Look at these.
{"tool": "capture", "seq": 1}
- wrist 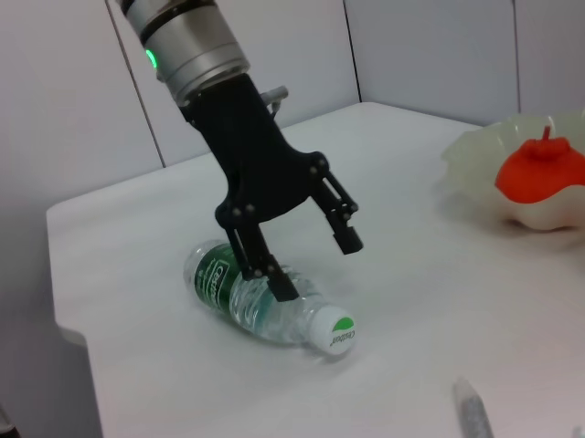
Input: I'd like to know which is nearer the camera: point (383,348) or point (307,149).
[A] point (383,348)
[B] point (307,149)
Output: [A]
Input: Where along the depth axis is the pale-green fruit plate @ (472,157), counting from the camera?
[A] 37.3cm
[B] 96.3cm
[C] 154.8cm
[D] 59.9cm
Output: [D]
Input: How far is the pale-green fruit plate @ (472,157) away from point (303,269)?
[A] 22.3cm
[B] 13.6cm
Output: [A]
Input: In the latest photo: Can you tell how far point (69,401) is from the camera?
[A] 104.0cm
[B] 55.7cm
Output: [A]
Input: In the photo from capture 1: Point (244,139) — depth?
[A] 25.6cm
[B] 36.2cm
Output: [B]
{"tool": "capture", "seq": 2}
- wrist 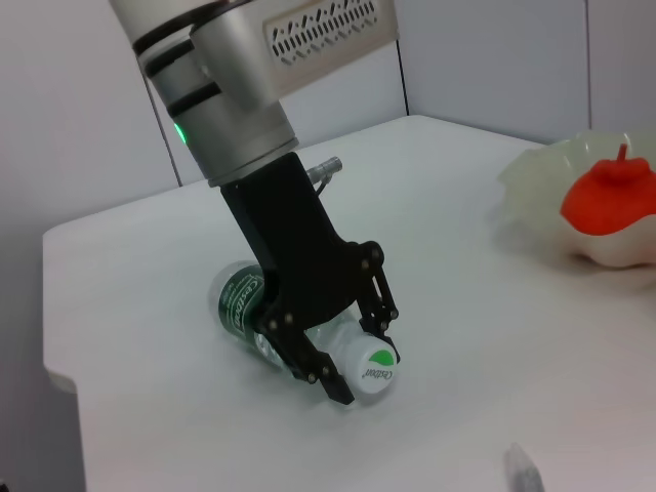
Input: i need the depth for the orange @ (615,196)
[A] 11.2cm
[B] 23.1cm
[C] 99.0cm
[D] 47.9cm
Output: [D]
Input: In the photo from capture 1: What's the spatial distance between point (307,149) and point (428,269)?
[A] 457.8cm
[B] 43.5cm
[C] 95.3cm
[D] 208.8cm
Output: [B]
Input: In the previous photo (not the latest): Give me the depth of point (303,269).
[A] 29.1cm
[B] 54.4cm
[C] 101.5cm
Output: [B]
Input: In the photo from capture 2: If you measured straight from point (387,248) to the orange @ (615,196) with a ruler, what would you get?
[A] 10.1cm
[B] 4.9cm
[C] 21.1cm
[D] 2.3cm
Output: [C]
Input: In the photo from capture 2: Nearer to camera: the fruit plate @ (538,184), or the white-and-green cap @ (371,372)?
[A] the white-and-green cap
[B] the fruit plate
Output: [A]
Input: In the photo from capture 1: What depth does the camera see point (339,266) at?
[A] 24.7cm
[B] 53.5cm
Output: [B]
